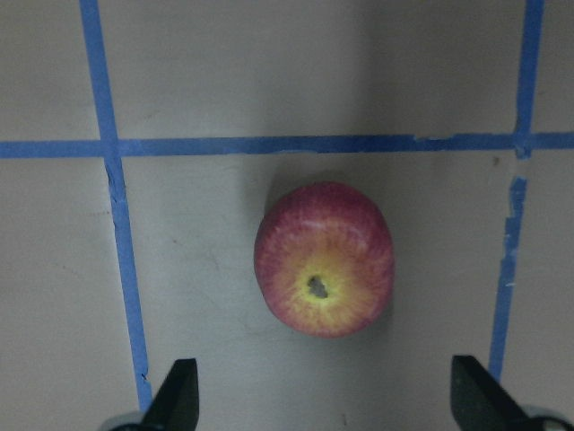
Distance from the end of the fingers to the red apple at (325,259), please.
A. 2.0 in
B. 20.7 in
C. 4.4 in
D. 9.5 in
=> A
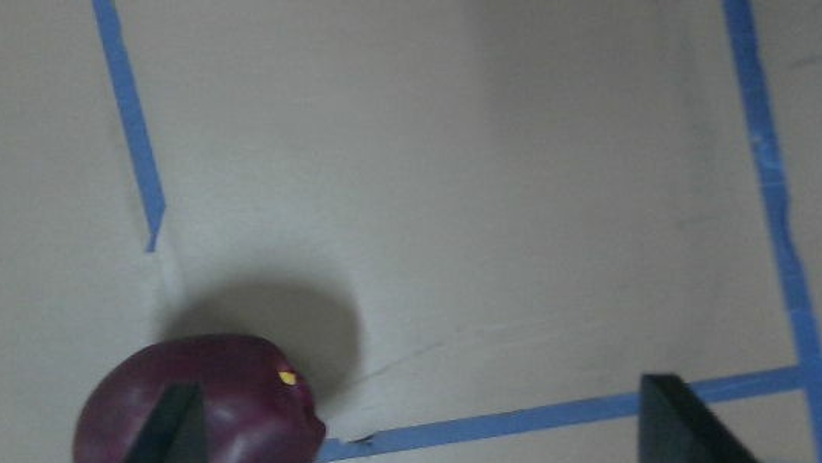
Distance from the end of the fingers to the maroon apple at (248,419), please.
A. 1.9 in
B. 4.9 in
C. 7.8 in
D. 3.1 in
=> B
